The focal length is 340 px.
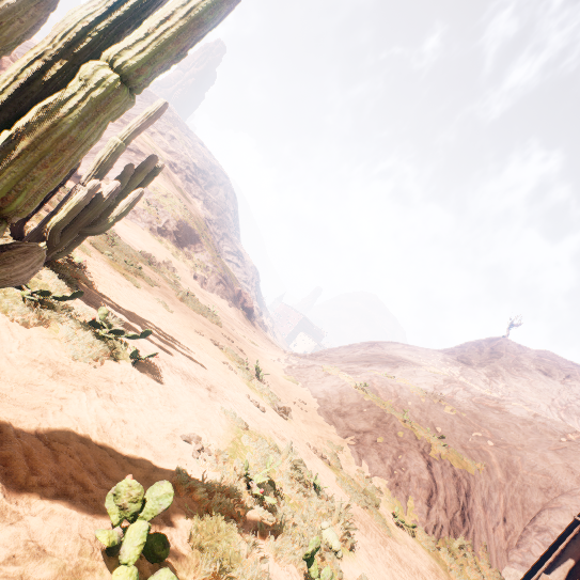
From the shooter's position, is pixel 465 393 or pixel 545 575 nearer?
pixel 545 575

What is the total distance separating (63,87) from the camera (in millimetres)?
2317

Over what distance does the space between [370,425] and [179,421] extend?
463 inches

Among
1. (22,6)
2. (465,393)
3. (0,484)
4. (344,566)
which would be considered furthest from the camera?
(465,393)

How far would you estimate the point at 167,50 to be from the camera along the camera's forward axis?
2.27 m

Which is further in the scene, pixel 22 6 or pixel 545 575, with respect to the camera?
pixel 545 575

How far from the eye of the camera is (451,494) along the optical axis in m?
12.0

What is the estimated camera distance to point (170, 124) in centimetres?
7217

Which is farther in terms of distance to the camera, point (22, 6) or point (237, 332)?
point (237, 332)

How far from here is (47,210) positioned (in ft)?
36.9

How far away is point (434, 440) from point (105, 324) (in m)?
13.5

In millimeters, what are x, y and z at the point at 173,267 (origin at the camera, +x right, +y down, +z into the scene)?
(-9300, -1793, 27636)

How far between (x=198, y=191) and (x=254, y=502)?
66309mm

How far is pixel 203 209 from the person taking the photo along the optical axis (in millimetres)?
63030

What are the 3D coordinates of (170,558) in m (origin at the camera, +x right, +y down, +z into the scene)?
(-0.89, 2.00, 2.58)

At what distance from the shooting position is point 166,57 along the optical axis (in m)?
2.28

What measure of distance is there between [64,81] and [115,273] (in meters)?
9.51

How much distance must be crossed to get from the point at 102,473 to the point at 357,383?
18.3 meters

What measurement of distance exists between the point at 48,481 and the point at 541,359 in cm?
5047

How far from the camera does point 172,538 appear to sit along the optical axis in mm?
2826

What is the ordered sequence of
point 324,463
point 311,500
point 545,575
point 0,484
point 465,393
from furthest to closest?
point 465,393 → point 545,575 → point 324,463 → point 311,500 → point 0,484

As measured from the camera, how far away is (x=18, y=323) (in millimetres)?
4105

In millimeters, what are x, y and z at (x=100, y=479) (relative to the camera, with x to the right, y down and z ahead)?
(-1557, 1562, 2868)
